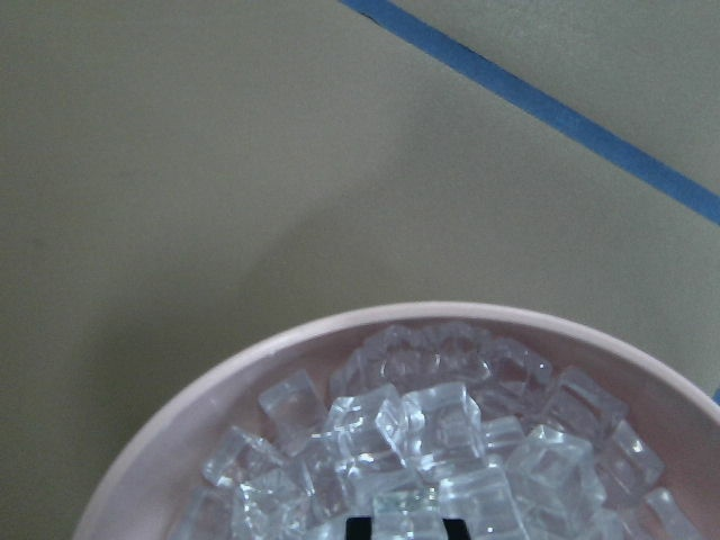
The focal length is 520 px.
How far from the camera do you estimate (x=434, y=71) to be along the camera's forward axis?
212 mm

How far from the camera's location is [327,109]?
215mm

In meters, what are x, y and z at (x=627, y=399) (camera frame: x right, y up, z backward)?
(0.083, -0.041, -0.163)

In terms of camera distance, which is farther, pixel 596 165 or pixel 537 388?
pixel 596 165

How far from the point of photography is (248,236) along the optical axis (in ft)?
0.72

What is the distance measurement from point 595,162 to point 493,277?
0.06 metres

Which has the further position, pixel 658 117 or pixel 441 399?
pixel 658 117

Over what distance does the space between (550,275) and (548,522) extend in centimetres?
9.7

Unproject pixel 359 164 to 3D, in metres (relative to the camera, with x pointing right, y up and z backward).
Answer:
(-0.001, 0.043, -0.216)

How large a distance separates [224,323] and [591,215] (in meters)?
0.16

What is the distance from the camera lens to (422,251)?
0.719 ft

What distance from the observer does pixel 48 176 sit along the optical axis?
22.0 centimetres

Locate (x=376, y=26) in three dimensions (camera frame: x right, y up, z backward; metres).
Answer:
(0.006, 0.098, -0.211)

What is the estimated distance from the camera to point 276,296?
0.22 m

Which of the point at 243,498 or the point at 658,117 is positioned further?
the point at 658,117

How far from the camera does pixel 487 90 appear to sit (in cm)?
21.3

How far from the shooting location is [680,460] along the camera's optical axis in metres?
0.16

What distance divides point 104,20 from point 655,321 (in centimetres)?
26.2

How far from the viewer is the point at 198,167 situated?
0.22 meters

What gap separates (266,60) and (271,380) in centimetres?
12.9

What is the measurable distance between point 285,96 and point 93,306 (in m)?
0.12
